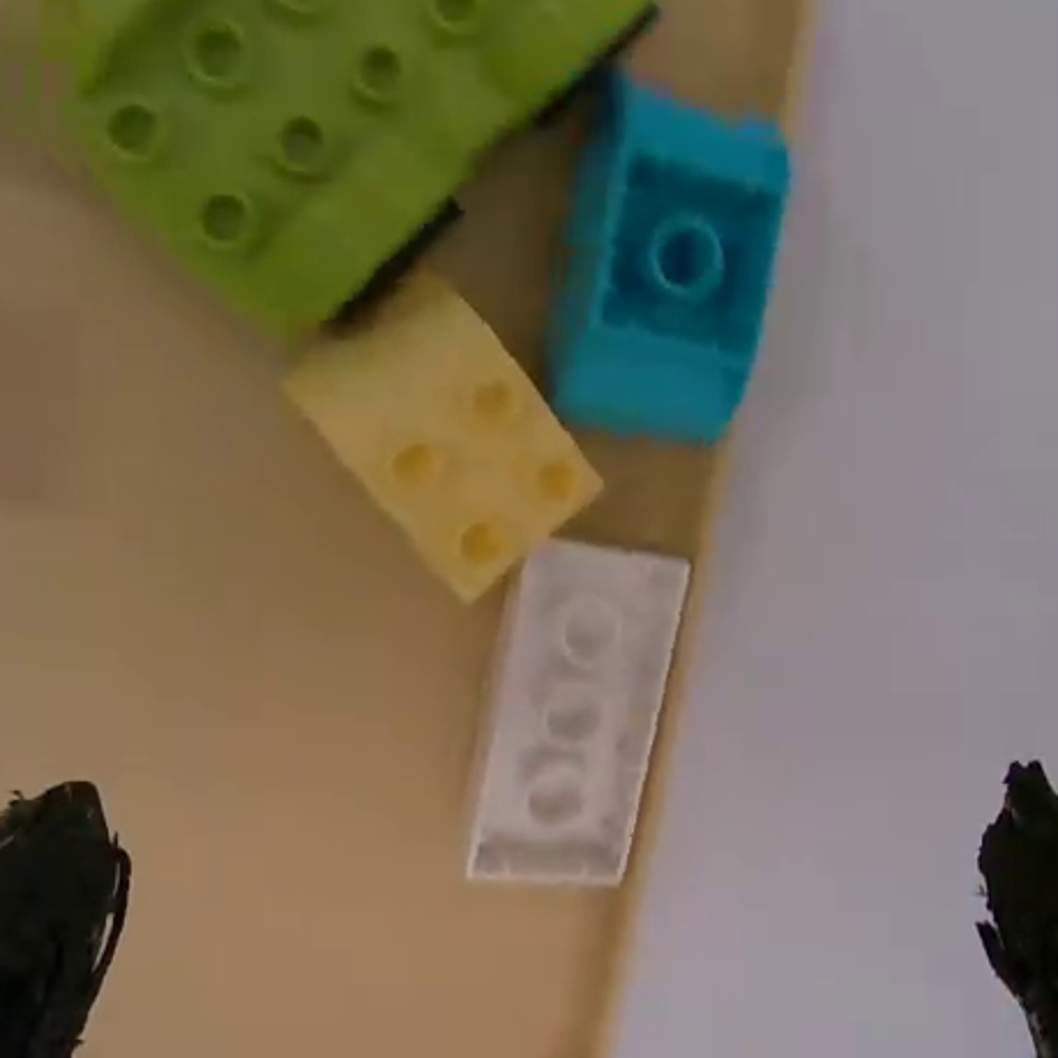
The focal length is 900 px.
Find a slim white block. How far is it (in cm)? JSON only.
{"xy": [577, 715], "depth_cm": 16.9}
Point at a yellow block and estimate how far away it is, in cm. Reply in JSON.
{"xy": [443, 436], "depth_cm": 14.5}
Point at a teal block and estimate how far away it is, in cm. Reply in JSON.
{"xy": [669, 266], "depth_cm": 15.5}
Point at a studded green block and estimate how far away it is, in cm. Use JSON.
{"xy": [282, 125], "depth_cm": 13.0}
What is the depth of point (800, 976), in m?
0.21
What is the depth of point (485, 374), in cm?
14.7
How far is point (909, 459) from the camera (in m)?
0.20
